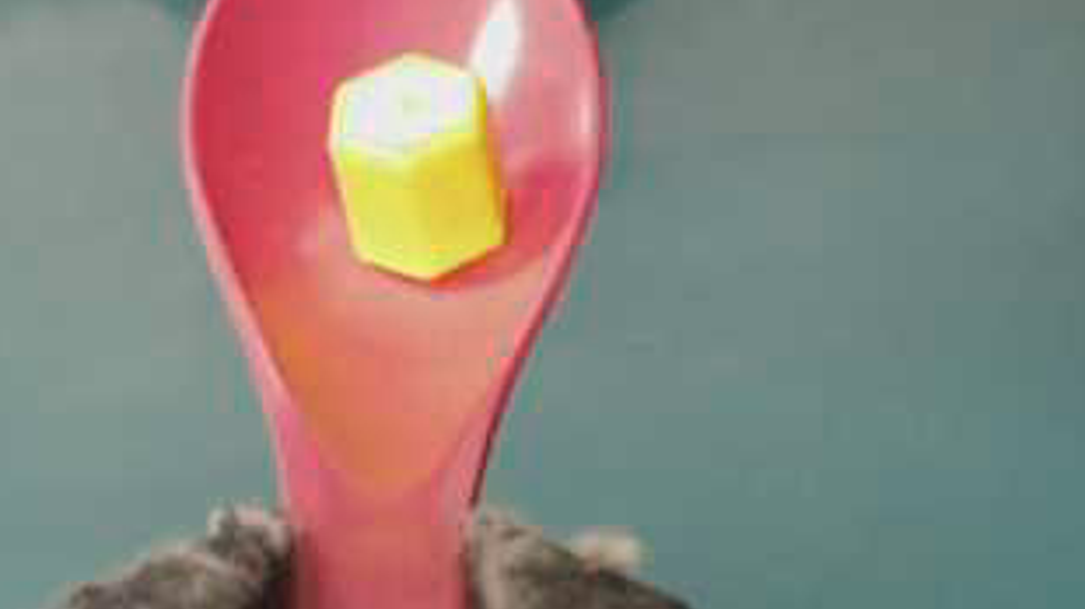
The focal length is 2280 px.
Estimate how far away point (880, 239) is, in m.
0.556
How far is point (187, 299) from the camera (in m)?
0.562
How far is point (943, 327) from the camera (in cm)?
53.6
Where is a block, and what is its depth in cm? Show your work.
Position in the image: (421, 162)
Edges: (338, 181), (493, 156)
Span in the image = √((493 - 338)² + (181 - 156)²) = 157 px
Actual span ≈ 1.2 cm
Distance = focal length · actual span / span in the image = 2280 · 1.2 / 157 = 17.4 cm
